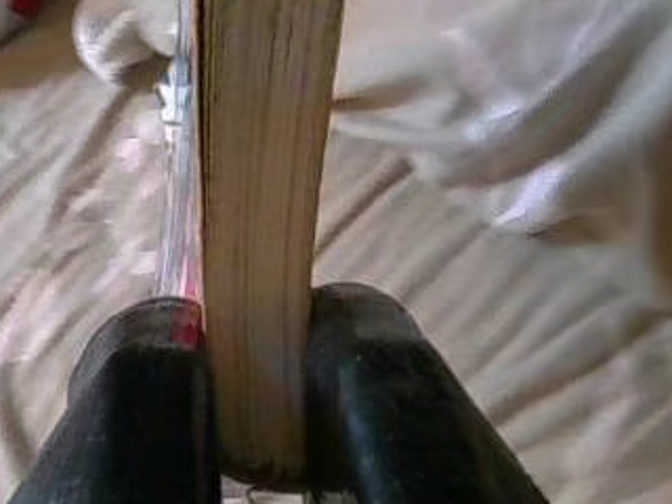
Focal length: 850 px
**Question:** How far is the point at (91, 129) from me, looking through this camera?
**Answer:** 57 centimeters

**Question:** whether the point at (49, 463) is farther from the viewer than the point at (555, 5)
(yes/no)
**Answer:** no

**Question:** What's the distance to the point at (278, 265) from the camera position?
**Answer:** 8 centimeters

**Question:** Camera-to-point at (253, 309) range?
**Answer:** 8 centimeters

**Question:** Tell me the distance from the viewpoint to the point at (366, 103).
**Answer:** 41 centimeters

